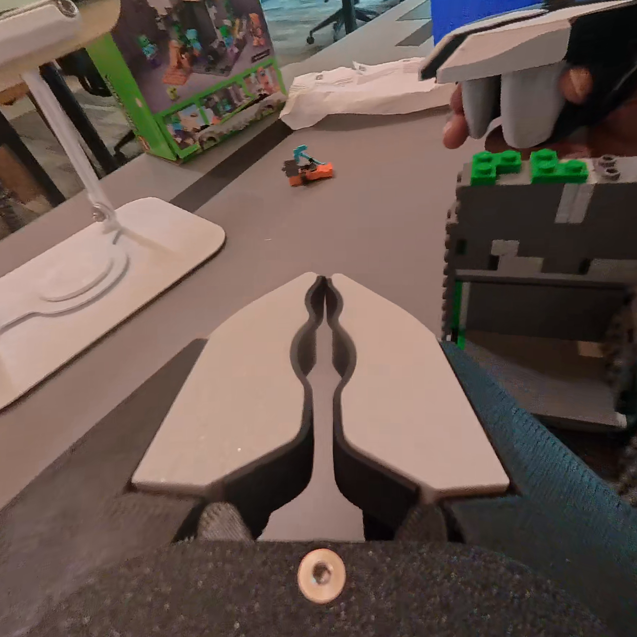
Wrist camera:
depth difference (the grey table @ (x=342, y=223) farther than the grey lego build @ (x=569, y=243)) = 18.6 centimetres
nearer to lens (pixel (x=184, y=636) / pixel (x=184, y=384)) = Pixel (x=184, y=636)
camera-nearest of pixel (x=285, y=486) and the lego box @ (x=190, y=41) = Pixel (x=285, y=486)
